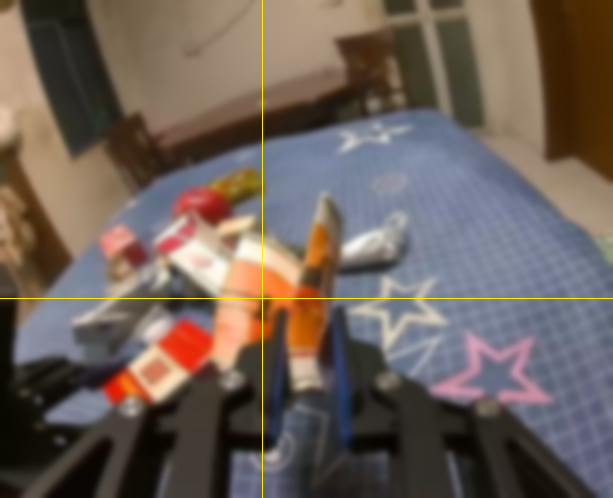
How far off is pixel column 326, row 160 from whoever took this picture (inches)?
22.1 inches.
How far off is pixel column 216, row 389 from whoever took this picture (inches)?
2.8 inches.
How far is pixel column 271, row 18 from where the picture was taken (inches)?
72.5 inches.
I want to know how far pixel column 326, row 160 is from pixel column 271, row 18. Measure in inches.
76.0 inches.
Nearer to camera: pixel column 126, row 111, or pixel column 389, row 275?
Pixel column 389, row 275.
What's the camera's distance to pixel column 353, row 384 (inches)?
3.1 inches.
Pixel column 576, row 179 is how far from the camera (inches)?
56.4 inches.
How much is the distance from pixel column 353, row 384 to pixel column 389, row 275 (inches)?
8.3 inches.
